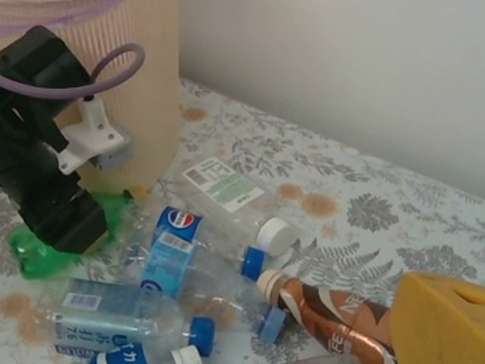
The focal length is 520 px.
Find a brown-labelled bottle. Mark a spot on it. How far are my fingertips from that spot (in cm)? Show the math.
Where the fingertips would meet: pixel (176, 300), depth ≈ 9.4 cm
Brown-labelled bottle: pixel (349, 323), depth ≈ 43.0 cm
Ahead = object depth − fingertip depth = 43.0 − 9.4 = 33.6 cm
Right of the fingertips ≈ 14.6 cm
Down from the fingertips ≈ 14.3 cm
Straight-line distance = √(ahead² + right² + down²) = √(33.6² + 14.6² + 14.3²) = 39.3 cm
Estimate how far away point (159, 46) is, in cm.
60.2
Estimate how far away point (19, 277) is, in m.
0.572
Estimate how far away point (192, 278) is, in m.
0.494
